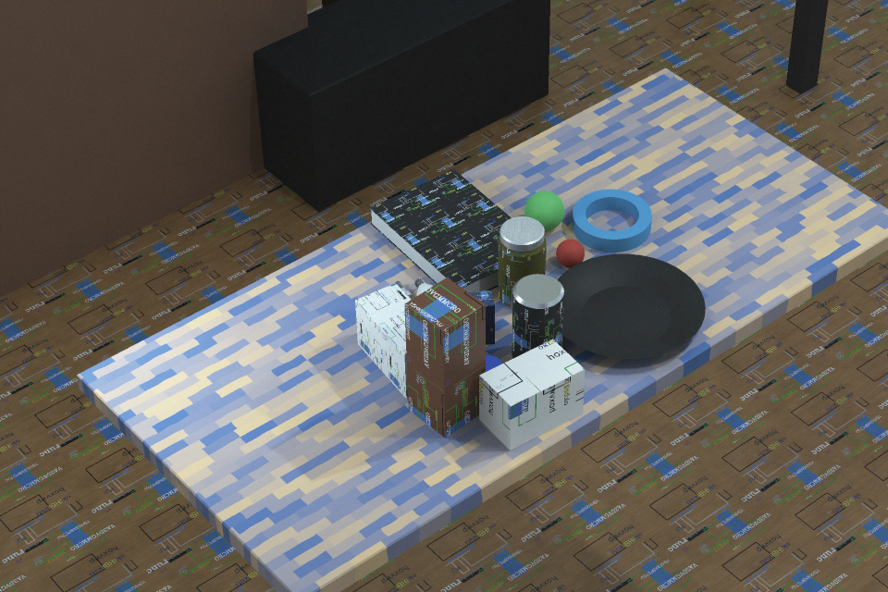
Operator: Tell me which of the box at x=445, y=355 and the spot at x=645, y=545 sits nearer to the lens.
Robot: I'd say the box at x=445, y=355.
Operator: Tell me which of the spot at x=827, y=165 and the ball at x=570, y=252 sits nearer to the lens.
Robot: I'd say the ball at x=570, y=252.
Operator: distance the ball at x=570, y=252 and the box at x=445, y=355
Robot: Just about 0.38 m.
